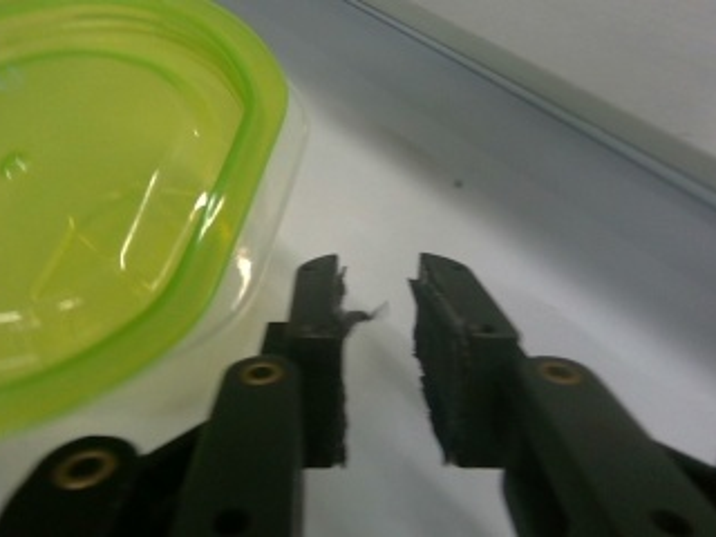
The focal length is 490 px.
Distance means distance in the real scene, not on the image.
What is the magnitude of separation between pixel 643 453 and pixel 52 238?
0.160 m

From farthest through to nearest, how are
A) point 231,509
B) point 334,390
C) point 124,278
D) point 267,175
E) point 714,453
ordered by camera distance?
1. point 267,175
2. point 124,278
3. point 714,453
4. point 334,390
5. point 231,509

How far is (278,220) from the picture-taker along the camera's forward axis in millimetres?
152

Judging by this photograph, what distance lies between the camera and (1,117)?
17.2cm

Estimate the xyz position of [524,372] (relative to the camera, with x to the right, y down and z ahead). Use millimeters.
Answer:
(24, 15, 73)

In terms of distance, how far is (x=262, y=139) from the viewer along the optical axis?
0.168 meters

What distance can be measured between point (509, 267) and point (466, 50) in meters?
0.080

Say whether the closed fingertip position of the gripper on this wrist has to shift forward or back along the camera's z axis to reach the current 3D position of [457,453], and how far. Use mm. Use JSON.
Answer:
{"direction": "back", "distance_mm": 33}

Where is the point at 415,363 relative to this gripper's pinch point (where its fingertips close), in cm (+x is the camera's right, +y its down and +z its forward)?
(1.1, 1.9, 1.7)

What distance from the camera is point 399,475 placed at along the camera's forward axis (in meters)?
0.118

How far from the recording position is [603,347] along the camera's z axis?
0.421 feet

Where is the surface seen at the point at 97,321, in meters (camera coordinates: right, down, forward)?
(-0.071, 0.014, 0.129)

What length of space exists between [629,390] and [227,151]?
0.462 ft

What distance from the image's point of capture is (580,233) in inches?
5.65

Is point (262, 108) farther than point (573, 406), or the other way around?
point (262, 108)

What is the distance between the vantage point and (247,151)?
16.5 centimetres

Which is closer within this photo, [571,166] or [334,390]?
[334,390]

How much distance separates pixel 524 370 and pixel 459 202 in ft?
0.282

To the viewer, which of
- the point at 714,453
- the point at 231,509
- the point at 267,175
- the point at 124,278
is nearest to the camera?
the point at 231,509

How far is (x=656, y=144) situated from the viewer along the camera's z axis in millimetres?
142

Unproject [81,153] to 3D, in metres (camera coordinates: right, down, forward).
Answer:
(-0.097, -0.040, 0.165)

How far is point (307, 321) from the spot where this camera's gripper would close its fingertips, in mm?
37

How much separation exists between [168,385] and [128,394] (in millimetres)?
11

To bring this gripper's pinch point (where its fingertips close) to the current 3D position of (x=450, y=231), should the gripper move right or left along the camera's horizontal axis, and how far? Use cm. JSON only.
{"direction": "right", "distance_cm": 2.4}

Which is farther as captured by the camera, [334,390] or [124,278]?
[124,278]

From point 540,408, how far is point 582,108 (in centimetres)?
11.8

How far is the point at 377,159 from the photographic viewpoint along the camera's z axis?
0.161m
